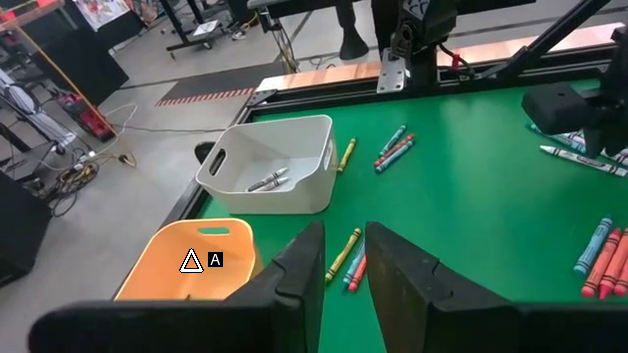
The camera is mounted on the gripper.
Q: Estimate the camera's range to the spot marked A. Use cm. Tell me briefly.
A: About 43.8 centimetres.
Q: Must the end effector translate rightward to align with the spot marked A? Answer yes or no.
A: No
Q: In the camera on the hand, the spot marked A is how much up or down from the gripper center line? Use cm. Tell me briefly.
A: About 19.9 centimetres down.
